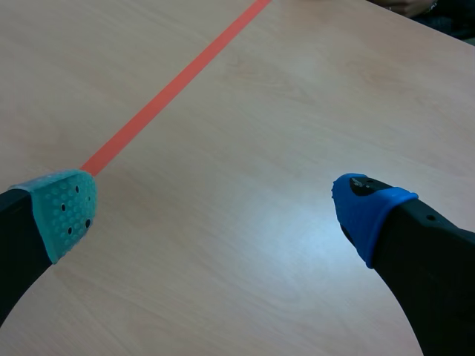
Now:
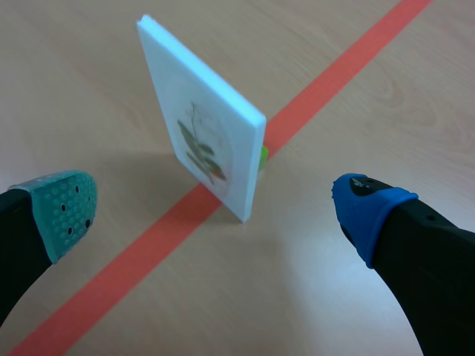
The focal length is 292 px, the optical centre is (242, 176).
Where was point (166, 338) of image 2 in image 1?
[136, 177]
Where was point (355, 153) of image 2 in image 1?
[221, 90]
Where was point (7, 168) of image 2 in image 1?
[27, 118]
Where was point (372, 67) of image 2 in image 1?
[228, 48]
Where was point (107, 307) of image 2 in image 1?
[103, 169]
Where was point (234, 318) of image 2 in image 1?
[168, 164]
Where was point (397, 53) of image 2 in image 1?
[241, 41]
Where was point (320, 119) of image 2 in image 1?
[202, 76]
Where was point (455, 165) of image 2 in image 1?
[271, 90]
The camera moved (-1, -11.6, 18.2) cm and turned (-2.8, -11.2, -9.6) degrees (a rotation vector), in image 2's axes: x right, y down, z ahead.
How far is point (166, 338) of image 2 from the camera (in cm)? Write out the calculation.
Same point in image 1: (136, 177)
Lens distortion: small
With the camera's turn undone = (136, 177) rotated by (2.8, 11.2, 9.6) degrees = (199, 151)
Parallax in y = 151 - 338 = -187 px
Pixels from centre = 151 - 176 = -25 px
Depth = (focal length · move down - pixels from centre · move ahead) / parallax = (292 · (-11.6) - (-25) · 18.2) / (-187) = (-3387.2 - (-455)) / (-187) = -2932.2 / (-187) = 15.7 cm
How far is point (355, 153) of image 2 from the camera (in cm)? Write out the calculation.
Same point in image 1: (221, 90)
Lens distortion: small
With the camera's turn undone = (221, 90) rotated by (2.8, 11.2, 9.6) degrees = (294, 76)
Parallax in y = 76 - 153 = -77 px
Pixels from centre = 76 - 176 = -100 px
Depth = (focal length · move down - pixels from centre · move ahead) / parallax = (292 · (-11.6) - (-100) · 18.2) / (-77) = (-3387.2 - (-1820)) / (-77) = -1567.2 / (-77) = 20.4 cm
